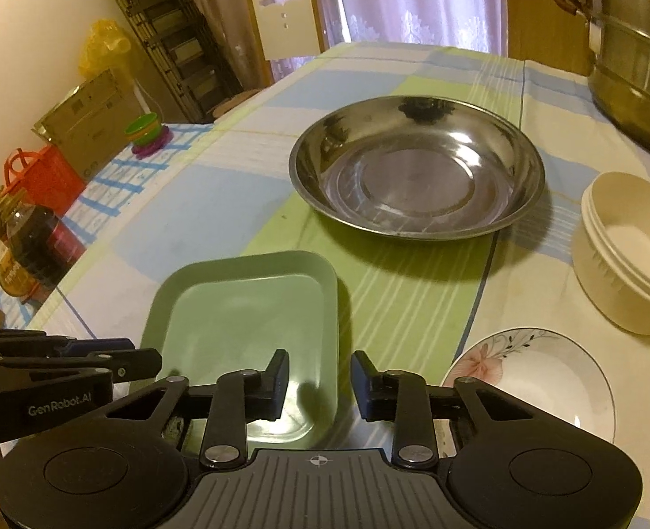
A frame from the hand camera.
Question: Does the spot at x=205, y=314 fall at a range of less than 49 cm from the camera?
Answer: yes

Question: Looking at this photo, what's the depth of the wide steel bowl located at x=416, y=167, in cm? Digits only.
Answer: 28.3

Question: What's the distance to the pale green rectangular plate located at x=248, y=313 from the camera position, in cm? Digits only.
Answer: 22.2

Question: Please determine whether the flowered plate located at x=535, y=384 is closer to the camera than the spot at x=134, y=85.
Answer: yes

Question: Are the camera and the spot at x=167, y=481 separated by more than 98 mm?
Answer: no

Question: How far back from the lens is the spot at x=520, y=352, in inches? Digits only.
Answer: 6.0

